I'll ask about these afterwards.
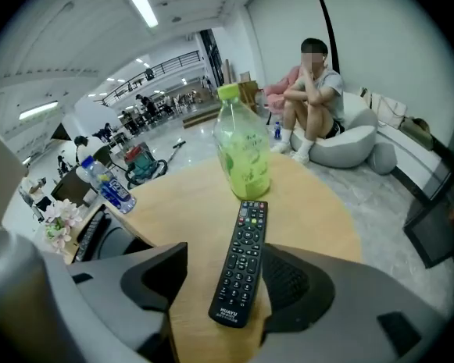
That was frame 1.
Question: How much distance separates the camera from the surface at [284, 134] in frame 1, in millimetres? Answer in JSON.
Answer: {"answer_mm": 1029}

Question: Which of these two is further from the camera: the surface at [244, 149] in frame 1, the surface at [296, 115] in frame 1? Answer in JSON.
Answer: {"answer": "surface at [296, 115] in frame 1"}

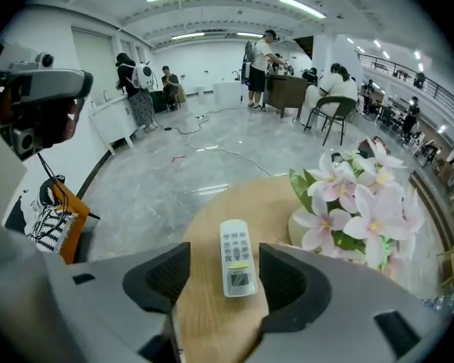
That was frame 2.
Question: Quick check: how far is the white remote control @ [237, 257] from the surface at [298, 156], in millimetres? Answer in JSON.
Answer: {"answer_mm": 1273}

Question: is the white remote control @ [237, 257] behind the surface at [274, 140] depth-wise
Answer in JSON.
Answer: {"answer": false}

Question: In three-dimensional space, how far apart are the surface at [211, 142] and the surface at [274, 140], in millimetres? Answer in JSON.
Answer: {"answer_mm": 769}

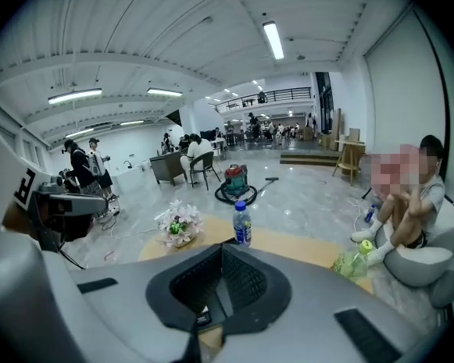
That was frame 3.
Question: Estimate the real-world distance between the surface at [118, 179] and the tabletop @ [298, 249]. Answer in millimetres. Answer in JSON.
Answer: {"answer_mm": 4023}

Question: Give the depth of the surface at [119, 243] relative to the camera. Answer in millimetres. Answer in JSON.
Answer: {"answer_mm": 1032}

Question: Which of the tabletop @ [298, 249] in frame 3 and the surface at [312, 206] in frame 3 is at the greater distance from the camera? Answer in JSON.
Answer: {"answer": "surface at [312, 206] in frame 3"}

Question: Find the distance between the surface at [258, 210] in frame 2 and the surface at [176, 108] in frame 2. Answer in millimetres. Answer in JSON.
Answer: {"answer_mm": 3970}

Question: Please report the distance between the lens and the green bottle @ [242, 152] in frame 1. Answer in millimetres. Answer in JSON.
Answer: {"answer_mm": 168}

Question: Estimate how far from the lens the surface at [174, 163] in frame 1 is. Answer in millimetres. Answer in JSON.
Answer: {"answer_mm": 1521}

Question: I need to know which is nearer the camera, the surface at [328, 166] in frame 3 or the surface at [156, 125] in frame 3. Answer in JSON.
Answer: {"answer": "surface at [328, 166] in frame 3"}

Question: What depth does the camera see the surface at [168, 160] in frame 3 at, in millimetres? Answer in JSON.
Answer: {"answer_mm": 2449}

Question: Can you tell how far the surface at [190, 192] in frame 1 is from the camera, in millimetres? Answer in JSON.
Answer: {"answer_mm": 303}

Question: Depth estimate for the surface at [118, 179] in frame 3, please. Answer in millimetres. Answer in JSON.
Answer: {"answer_mm": 2597}

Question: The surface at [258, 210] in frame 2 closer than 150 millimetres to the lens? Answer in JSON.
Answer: {"answer": false}

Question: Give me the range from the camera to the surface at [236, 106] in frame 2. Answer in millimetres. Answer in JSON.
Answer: {"answer_mm": 2591}

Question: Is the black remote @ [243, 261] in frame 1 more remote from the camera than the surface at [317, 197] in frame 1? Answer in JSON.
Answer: {"answer": false}

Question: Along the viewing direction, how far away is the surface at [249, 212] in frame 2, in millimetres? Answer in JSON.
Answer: {"answer_mm": 254}

